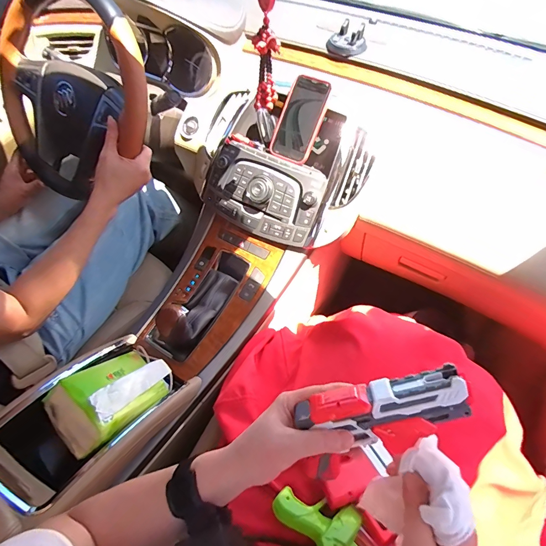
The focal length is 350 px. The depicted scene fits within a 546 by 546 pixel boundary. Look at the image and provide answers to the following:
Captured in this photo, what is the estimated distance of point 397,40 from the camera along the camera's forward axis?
0.773 metres

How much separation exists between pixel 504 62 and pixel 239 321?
81.0 centimetres

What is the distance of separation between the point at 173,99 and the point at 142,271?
467 mm

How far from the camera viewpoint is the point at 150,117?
2.425ft

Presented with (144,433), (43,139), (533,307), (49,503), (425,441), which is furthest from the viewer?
(43,139)

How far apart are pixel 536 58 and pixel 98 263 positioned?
41.24 inches

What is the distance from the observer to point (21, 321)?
0.538 meters

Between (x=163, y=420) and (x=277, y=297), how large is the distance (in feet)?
0.976

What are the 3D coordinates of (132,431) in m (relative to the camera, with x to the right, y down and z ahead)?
(-0.191, 0.217, 0.472)

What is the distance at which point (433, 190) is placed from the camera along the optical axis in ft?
2.080

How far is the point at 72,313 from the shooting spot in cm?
65.8

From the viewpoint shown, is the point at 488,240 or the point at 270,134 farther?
the point at 270,134

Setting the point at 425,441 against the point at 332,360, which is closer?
the point at 425,441

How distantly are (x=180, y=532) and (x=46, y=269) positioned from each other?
0.431m

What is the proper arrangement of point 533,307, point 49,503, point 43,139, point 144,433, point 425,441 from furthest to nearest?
point 43,139 > point 533,307 > point 144,433 > point 49,503 > point 425,441

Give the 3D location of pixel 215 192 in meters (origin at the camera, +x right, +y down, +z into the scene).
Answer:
(-0.122, -0.171, 0.734)

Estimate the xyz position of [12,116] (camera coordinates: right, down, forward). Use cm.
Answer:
(-54.0, -32.4, 71.7)

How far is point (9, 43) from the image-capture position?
655 millimetres

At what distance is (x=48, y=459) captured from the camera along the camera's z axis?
0.426 m

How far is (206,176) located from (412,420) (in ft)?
1.998

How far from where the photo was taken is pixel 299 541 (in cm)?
40.6

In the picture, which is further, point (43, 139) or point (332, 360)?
point (43, 139)

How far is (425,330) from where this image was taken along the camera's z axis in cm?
51.6
